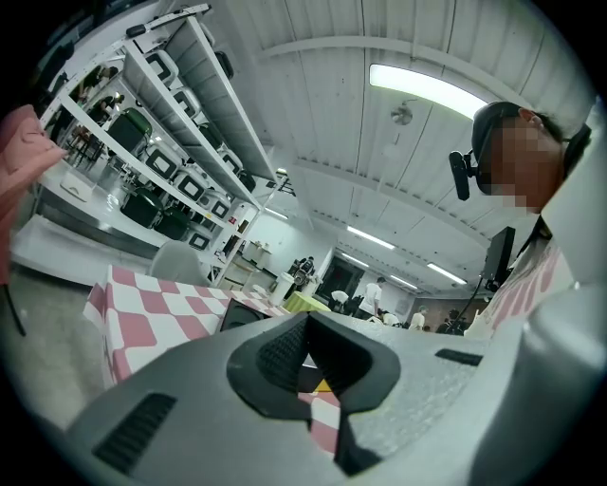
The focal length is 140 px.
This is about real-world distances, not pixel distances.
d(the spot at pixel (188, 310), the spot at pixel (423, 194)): 298 cm.
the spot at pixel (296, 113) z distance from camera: 184 cm.
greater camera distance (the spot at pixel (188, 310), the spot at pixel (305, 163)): The spot at pixel (305, 163).
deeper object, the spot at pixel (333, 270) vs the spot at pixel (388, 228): The spot at pixel (333, 270).
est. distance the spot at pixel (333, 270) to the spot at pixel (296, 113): 529 cm.
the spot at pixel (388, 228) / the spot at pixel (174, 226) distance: 412 cm.
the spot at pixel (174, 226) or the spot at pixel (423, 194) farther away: The spot at pixel (423, 194).
